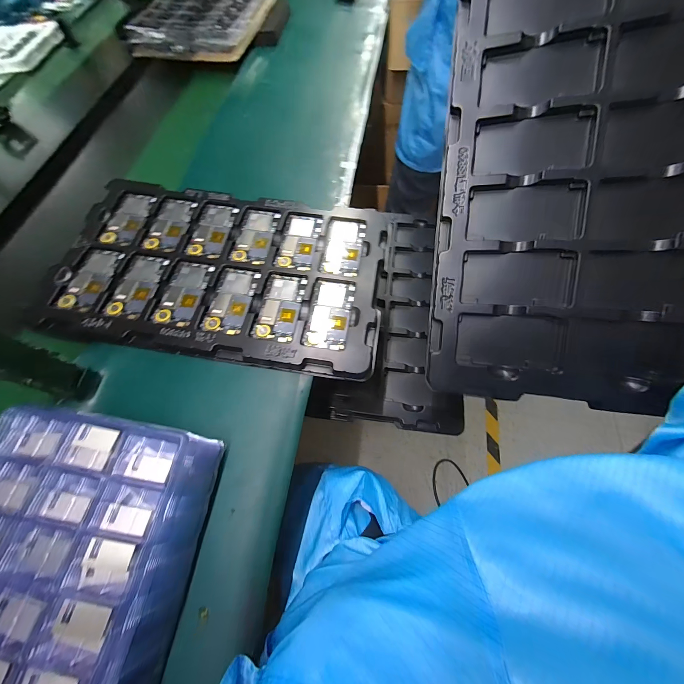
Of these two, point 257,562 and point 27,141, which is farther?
point 27,141

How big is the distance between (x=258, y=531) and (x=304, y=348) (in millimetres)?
244

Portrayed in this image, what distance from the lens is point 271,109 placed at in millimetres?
870

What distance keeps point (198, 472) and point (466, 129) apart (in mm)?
546

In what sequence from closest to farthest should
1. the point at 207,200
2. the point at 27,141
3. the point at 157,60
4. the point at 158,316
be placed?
1. the point at 158,316
2. the point at 207,200
3. the point at 27,141
4. the point at 157,60

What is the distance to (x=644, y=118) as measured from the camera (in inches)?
13.65

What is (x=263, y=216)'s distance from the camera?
1.896ft

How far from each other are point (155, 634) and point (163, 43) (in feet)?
4.121

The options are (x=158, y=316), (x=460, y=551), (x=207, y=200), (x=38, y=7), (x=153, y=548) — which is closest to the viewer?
(x=460, y=551)

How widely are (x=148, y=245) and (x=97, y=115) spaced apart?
0.525m

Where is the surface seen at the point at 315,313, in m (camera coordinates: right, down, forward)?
(-0.044, -0.047, 0.494)

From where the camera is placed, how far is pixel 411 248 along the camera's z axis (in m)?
0.791

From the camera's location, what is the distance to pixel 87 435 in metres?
0.319

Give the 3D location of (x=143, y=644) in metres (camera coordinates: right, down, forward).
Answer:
(-0.188, 0.287, 0.284)

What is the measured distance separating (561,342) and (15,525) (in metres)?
0.633

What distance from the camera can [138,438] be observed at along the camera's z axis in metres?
0.324

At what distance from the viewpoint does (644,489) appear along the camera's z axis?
0.216 metres

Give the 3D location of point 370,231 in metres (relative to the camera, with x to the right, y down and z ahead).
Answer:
(0.053, -0.209, 0.565)

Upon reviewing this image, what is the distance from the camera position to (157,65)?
0.856 m

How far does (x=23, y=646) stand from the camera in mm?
247

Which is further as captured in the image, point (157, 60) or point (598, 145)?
point (157, 60)

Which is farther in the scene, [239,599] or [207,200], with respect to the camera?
[207,200]

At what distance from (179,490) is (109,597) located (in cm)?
9.5
